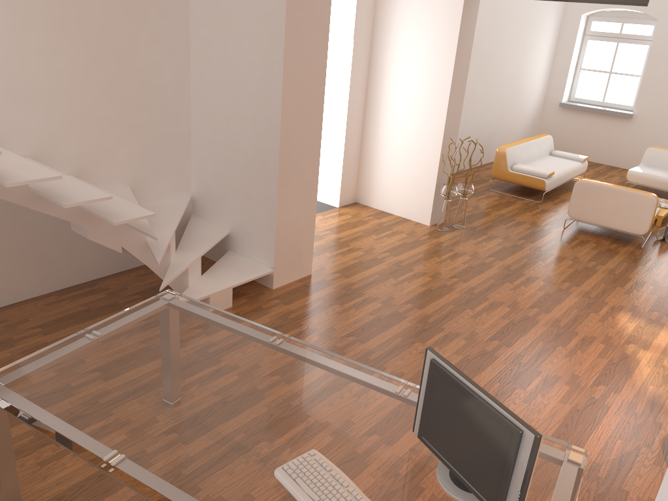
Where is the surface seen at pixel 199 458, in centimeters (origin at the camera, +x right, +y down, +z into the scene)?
(-48, 74, 206)

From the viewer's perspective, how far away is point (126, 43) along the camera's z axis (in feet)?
14.8

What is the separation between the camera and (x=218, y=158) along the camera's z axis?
506 cm

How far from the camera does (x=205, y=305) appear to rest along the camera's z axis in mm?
3105

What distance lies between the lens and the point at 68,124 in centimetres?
434

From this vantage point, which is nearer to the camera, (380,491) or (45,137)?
(380,491)

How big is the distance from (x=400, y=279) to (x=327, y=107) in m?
2.67

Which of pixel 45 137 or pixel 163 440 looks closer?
pixel 163 440

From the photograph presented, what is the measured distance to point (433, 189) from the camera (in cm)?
675

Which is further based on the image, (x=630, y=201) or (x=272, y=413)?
(x=630, y=201)

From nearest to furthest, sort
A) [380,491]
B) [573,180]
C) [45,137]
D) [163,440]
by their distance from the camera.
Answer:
[380,491] < [163,440] < [45,137] < [573,180]

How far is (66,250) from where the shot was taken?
464cm

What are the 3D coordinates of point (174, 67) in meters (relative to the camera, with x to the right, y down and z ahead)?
(-1.35, -1.54, 4.88)

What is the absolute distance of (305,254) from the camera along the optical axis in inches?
206

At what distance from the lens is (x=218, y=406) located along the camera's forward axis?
2.34 meters

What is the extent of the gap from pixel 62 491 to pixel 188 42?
3.62 metres

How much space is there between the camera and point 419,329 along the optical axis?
457 centimetres

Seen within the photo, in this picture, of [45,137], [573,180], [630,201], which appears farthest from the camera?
[573,180]

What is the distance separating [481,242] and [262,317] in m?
3.02

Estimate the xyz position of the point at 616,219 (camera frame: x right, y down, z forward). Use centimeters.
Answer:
(331, -36, 678)

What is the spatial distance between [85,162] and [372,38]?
3748mm

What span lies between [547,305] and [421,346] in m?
1.51

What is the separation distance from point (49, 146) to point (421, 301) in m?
3.21
